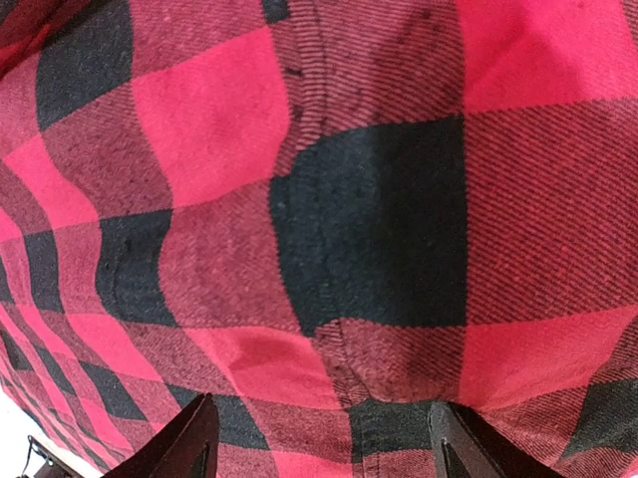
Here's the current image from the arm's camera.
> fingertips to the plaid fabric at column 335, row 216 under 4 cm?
no
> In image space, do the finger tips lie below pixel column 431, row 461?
no
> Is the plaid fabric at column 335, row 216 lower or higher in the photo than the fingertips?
higher
